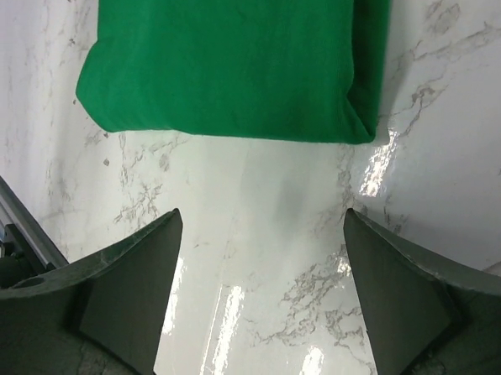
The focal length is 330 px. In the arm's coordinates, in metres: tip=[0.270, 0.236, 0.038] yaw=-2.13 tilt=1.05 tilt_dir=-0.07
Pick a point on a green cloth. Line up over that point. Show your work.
Green cloth: at (221, 54)
Spot straight below the gripper: (298, 214)
Gap right in the image ≈ -0.021 m
Gap up in the image ≈ 0.079 m
Image right, in the arm's axes = (cos(yaw), sin(yaw)) = (cos(-2.13), sin(-2.13)) = (-0.531, -0.848)
Image up, in the arm's axes = (-sin(yaw), cos(yaw)) = (0.848, -0.531)
Move = gap right × image right + gap up × image up = -0.021 × (-0.531, -0.848) + 0.079 × (0.848, -0.531) = (0.078, -0.024) m
Goal = tip + move = (0.270, 0.236) + (0.078, -0.024) = (0.348, 0.212) m
Distance to move = √(0.078² + (-0.024)²) = 0.082 m
Lined up to begin with (within 0.02 m)? 0.082 ≥ 0.02, so no
